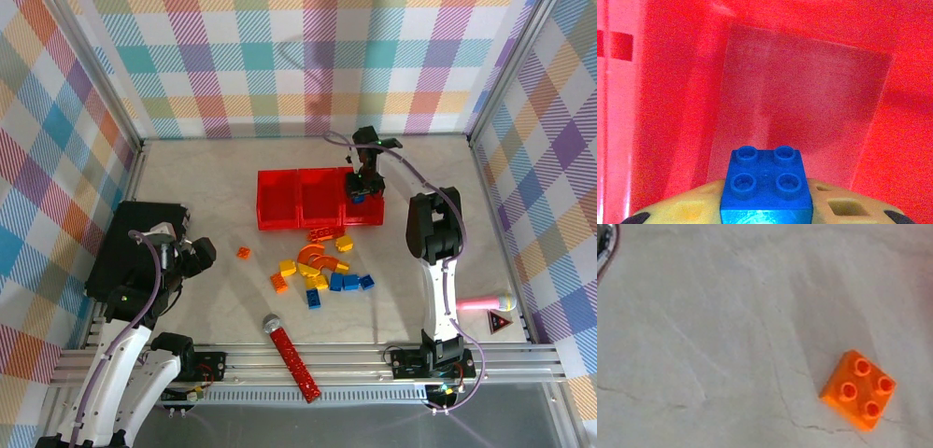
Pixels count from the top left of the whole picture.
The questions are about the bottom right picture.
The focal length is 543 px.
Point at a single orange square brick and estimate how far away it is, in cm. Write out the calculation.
Pixel: (859, 389)
Endpoints: (831, 375), (885, 406)
Span in pixels = sqrt((885 - 831)**2 + (406 - 375)**2) = 62 px
Real span ~ 3.3 cm
Depth = focal length * real span / span in pixels = 543 * 3.3 / 62 = 28.9 cm
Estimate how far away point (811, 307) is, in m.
0.300
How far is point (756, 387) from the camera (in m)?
0.275
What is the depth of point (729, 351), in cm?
27.6
